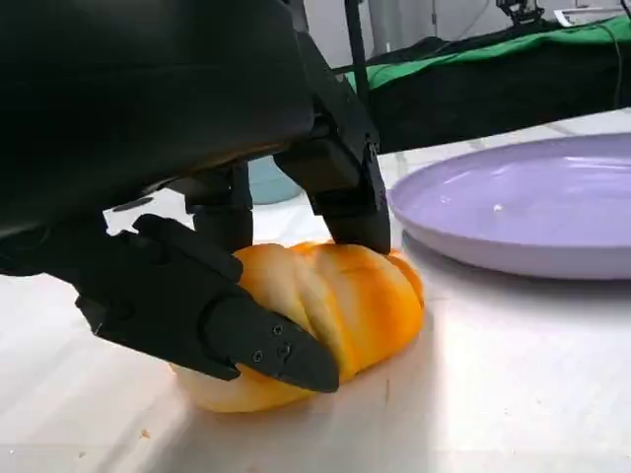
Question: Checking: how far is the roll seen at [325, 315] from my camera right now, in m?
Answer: 0.125

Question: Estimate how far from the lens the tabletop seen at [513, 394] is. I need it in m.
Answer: 0.123

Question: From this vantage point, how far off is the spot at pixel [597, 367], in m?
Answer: 0.125

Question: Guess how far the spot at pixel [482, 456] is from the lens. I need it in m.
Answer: 0.106

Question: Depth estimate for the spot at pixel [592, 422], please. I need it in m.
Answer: 0.108

